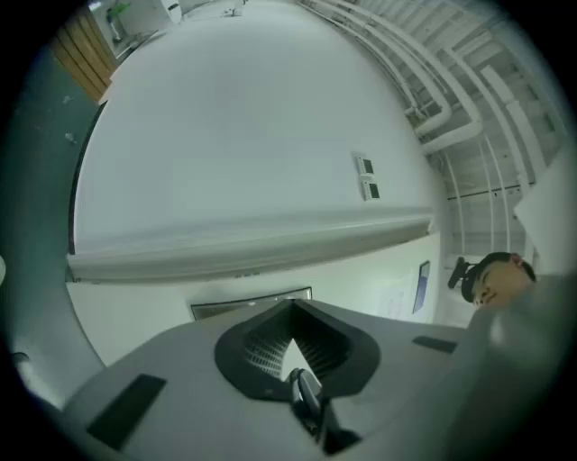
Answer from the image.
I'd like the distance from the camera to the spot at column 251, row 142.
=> 0.44 m or so.
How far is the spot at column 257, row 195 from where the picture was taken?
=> Estimated at 0.44 m.
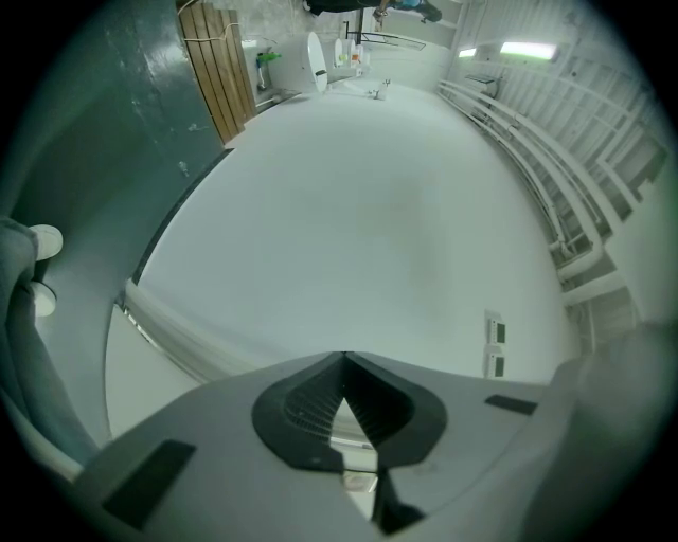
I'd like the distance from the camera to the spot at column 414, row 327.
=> 0.42 m or so.
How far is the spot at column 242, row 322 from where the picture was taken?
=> Estimated at 0.41 m.
